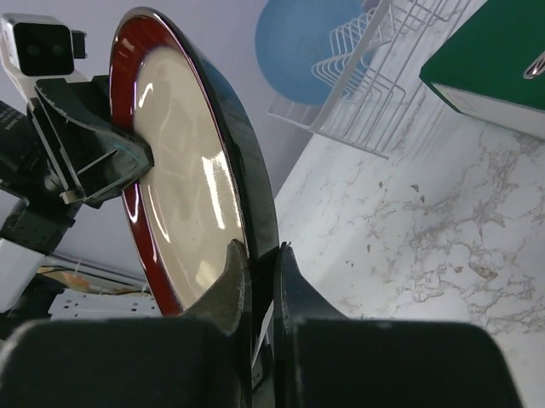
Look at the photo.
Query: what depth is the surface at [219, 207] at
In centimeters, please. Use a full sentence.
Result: The surface at [219, 207] is at a depth of 17.1 cm.
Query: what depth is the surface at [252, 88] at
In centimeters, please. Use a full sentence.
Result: The range from the camera to the surface at [252, 88] is 68.2 cm.
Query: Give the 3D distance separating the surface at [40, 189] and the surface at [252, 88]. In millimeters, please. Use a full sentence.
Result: As the crow flies, the surface at [40, 189] to the surface at [252, 88] is 451 mm.
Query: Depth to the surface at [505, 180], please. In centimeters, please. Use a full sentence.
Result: The range from the camera to the surface at [505, 180] is 28.1 cm.
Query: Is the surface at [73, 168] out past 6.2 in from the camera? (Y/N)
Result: Y
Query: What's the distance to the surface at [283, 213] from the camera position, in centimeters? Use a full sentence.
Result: The surface at [283, 213] sits 68.7 cm from the camera.
